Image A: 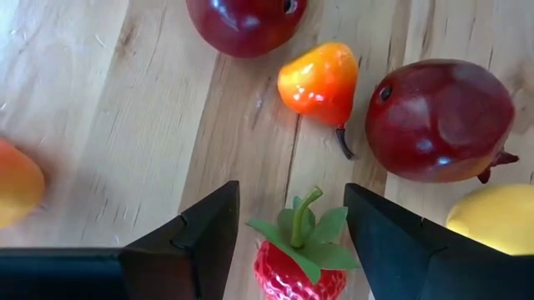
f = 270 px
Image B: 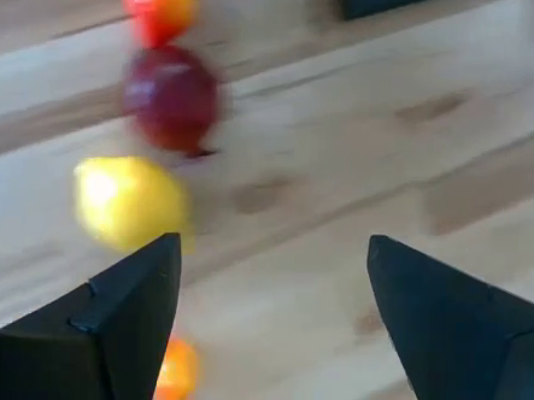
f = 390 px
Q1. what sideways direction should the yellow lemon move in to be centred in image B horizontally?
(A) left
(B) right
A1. B

